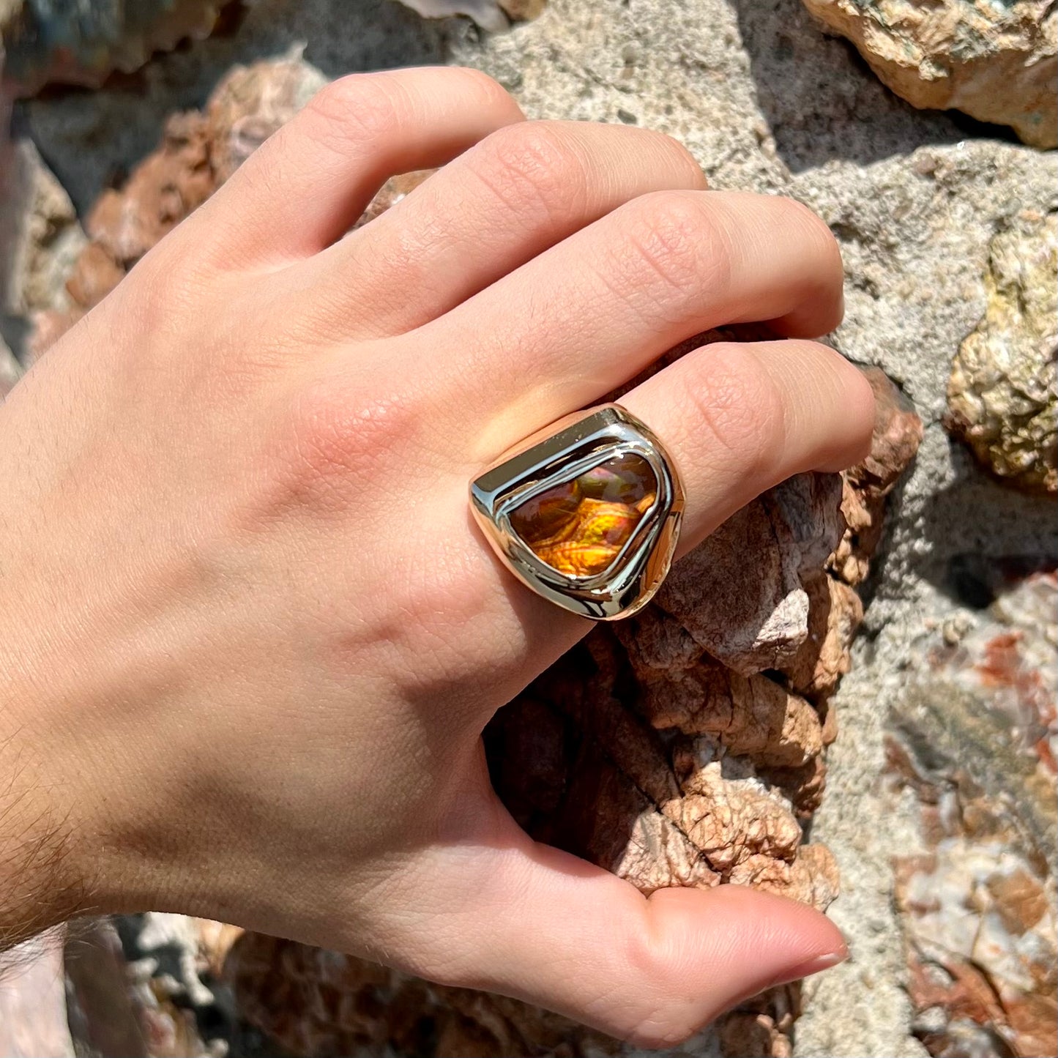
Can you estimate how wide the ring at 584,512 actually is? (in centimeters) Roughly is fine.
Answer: 3 cm.
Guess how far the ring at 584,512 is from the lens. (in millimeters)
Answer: 232 mm.
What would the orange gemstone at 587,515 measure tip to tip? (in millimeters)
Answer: 20 mm.
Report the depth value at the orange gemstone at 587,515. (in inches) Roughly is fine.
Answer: 9 in.
